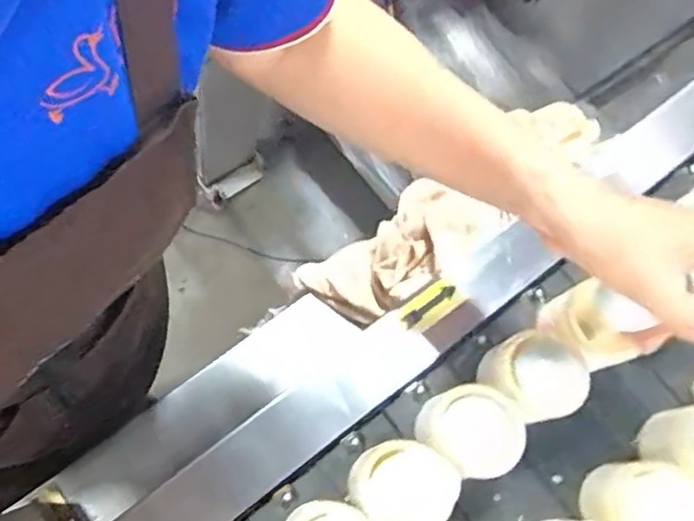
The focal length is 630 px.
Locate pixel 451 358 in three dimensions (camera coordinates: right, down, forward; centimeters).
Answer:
(7.8, 7.7, 50.8)

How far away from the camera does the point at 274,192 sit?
5.253 ft

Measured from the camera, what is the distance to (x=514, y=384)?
453mm

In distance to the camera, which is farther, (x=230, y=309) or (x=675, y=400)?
(x=230, y=309)

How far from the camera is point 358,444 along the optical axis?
467 millimetres

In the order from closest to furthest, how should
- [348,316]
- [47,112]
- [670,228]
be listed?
[47,112] < [670,228] < [348,316]

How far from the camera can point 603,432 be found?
519 mm

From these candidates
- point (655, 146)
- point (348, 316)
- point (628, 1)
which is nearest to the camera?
point (348, 316)

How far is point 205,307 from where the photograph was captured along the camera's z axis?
1495 mm

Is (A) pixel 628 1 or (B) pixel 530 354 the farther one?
(A) pixel 628 1

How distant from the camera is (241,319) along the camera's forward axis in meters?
1.510

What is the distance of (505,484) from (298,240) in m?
1.146

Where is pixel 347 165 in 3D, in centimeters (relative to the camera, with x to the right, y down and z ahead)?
(-0.8, -23.5, 160.6)

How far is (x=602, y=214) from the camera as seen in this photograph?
0.404 metres

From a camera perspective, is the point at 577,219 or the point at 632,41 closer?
the point at 577,219

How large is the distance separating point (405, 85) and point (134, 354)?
1.173 ft

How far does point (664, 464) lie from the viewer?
0.462m

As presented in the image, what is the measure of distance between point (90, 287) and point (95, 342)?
0.156 meters

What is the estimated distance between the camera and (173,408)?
0.685 m

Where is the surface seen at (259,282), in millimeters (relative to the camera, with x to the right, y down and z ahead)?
(-221, 55, 1547)

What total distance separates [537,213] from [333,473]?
0.225 metres

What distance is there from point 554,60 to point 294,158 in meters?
0.652

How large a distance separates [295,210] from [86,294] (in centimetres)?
129.6
